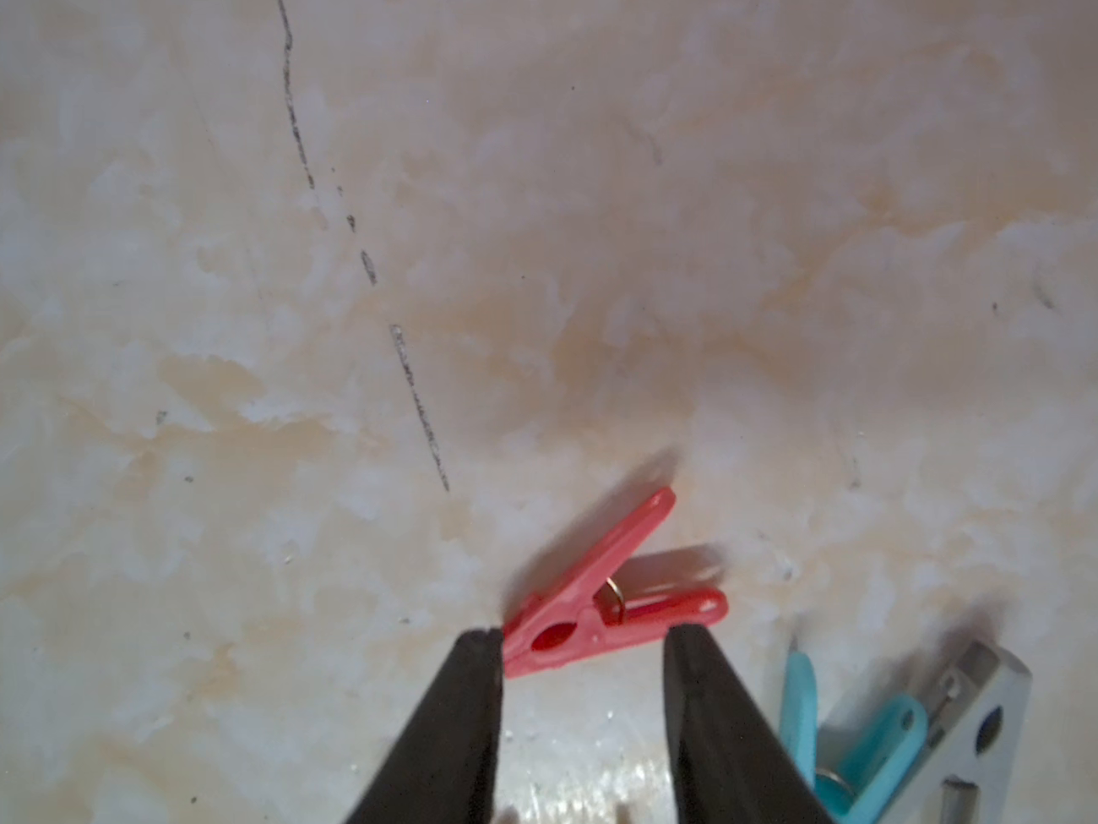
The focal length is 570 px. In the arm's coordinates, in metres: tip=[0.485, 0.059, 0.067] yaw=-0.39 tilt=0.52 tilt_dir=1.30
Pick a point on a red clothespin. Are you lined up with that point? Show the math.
Red clothespin: at (568, 627)
Where the gripper would land: (608, 585)
Gap right in the image: about -0.010 m
Gap up in the image: about -0.010 m
Image right, in the arm's axes = (cos(yaw), sin(yaw)) = (cos(-0.39), sin(-0.39)) = (0.925, -0.380)
Image up, in the arm's axes = (-sin(yaw), cos(yaw)) = (0.380, 0.925)
Move = gap right * image right + gap up * image up = -0.010 * (0.925, -0.380) + (-0.010) * (0.380, 0.925) = (-0.013, -0.005) m
New position = tip + move = (0.485, 0.059) + (-0.013, -0.005) = (0.472, 0.054) m
Distance to move = sqrt((-0.013)^2 + (-0.005)^2) = 0.014 m
Lined up (within 0.02 m)? 0.014 < 0.02, so yes
